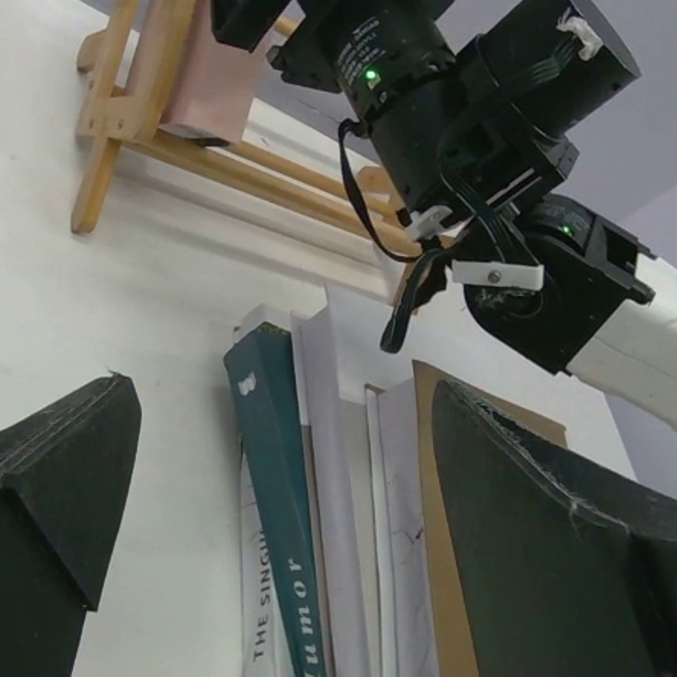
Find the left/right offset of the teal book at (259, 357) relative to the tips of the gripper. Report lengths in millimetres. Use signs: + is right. -26
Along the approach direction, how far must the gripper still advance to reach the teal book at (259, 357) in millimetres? 172
